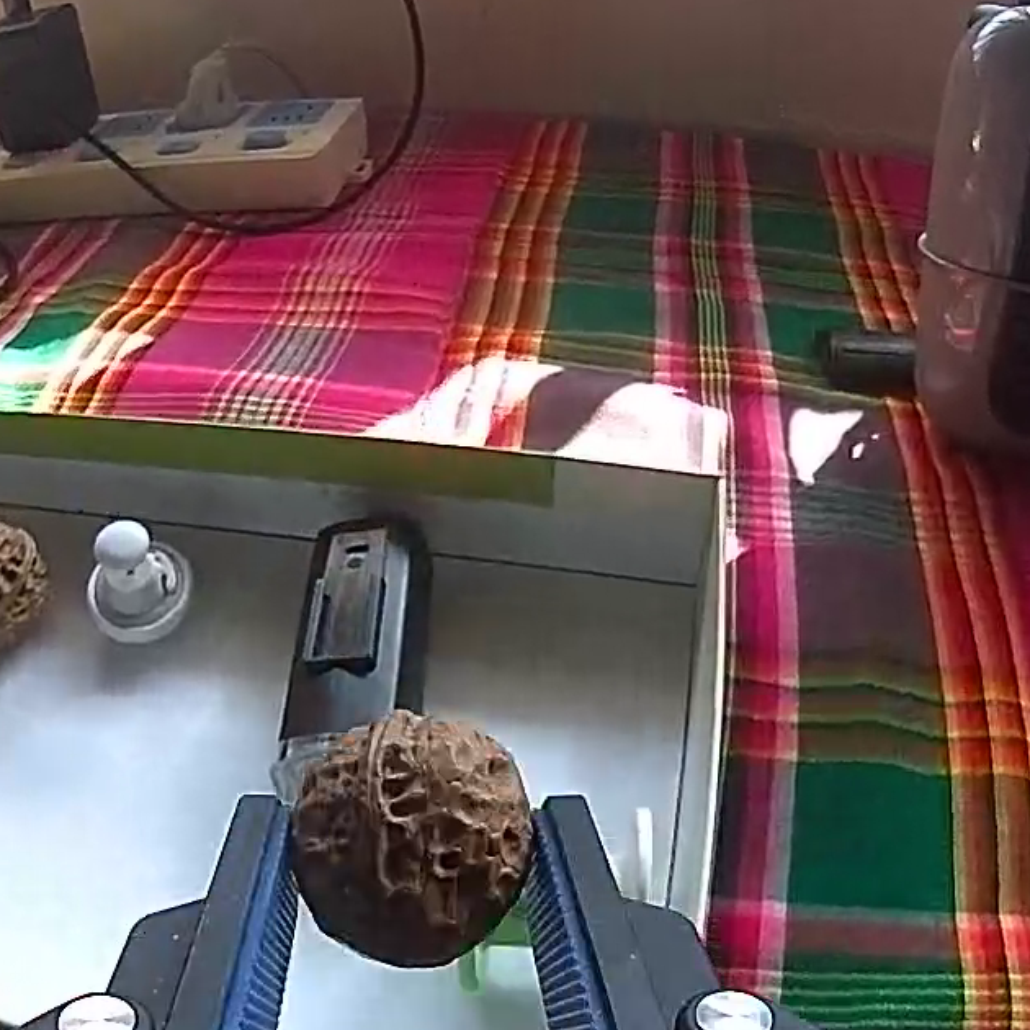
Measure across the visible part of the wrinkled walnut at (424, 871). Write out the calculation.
Actual span ≈ 2.9 cm
Opposite edges: (367, 721), (457, 958)
Span in the image = √((457 - 367)² + (958 - 721)²) = 254 px
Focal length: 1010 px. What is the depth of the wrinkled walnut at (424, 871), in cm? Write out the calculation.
Distance from the camera = focal length · actual span / span in the image = 1010 · 2.9 / 254 = 11.5 cm
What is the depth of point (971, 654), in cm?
21.4
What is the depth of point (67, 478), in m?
0.261
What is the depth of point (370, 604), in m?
0.208
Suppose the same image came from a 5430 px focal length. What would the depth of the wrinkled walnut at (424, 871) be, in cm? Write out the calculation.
Distance from the camera = focal length · actual span / span in the image = 5430 · 2.9 / 254 = 62.0 cm
